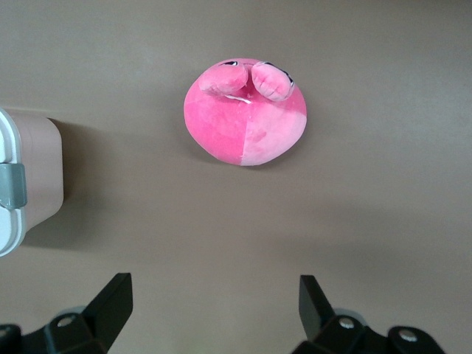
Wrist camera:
Query: Imagine looking back at the camera from the far side of the scene. Would the lid be on your right or left compared to the plush?
Result: right
Query: Tapping the plush on its right side as the camera sees it: will that move the plush away from the lid?
Result: no
Query: If this photo were turned upside down, which would then appear higher in it: the lid or the plush?
Result: the lid
